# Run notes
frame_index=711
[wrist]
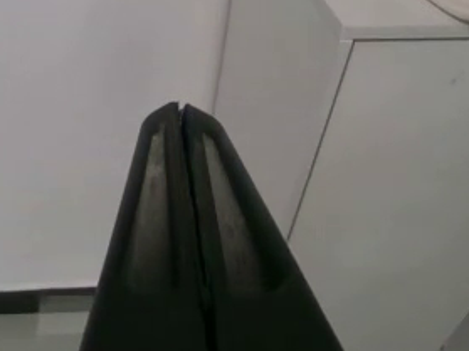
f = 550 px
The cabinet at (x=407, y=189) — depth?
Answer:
Close to 539 millimetres.
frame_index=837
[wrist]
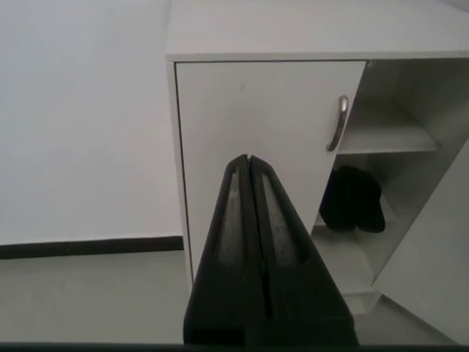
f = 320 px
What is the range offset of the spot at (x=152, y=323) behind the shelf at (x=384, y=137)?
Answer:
by 300 millimetres
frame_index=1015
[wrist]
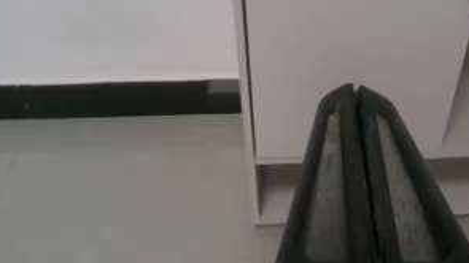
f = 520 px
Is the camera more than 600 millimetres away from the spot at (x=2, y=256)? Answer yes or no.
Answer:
yes
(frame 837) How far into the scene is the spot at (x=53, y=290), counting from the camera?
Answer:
About 1046 millimetres from the camera.
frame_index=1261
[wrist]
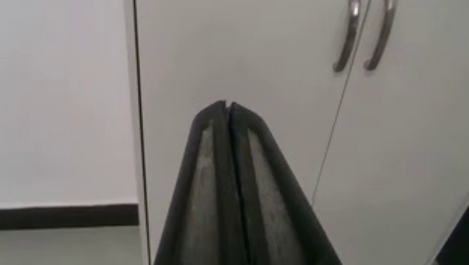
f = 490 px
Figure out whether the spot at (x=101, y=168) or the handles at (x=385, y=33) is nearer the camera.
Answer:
The nearer one is the handles at (x=385, y=33).
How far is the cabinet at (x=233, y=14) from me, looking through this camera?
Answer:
I'd say 571 millimetres.
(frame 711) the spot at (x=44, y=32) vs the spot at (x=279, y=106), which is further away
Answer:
The spot at (x=44, y=32), I'd say.
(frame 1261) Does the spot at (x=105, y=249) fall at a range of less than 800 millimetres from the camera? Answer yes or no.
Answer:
no
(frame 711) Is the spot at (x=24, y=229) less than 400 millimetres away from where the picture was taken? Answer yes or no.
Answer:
no
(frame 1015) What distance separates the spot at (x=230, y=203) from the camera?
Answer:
Somewhere near 913 millimetres.
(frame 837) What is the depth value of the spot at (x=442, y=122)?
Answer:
Approximately 699 millimetres.
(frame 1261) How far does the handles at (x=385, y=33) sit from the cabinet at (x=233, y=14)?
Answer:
It comes to 189 millimetres.
